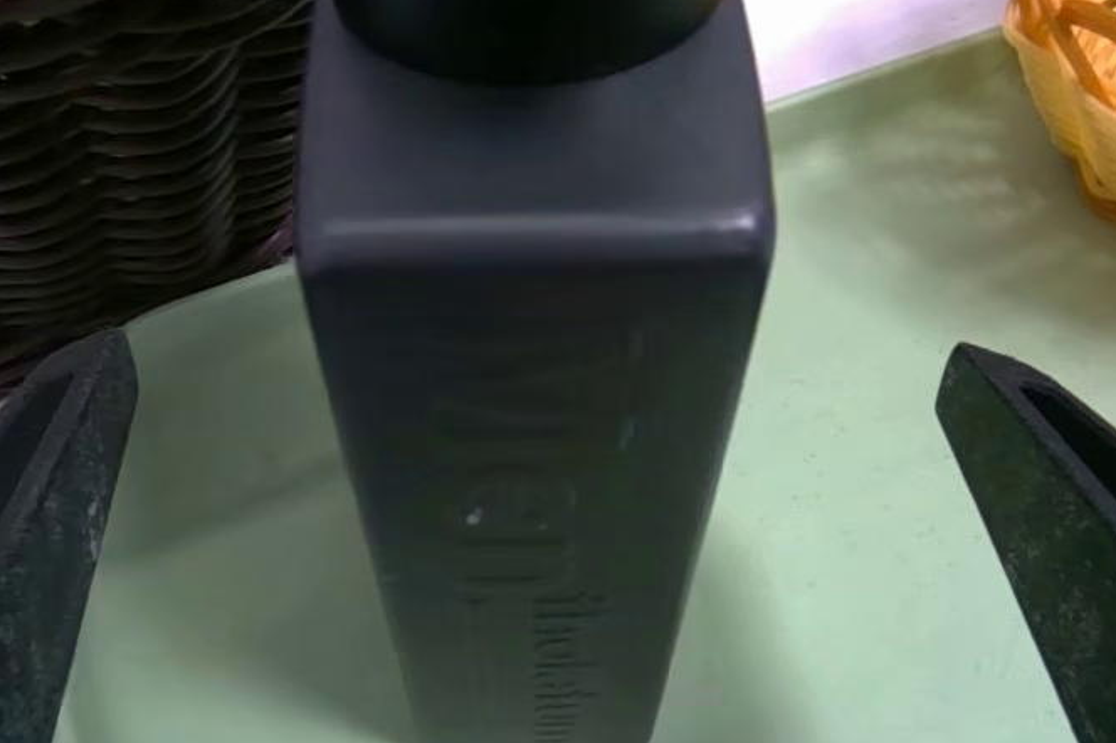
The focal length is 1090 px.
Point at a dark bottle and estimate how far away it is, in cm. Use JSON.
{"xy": [536, 429], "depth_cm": 8.5}
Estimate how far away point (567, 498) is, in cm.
9.3
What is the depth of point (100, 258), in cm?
17.1
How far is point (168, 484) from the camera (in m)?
0.186
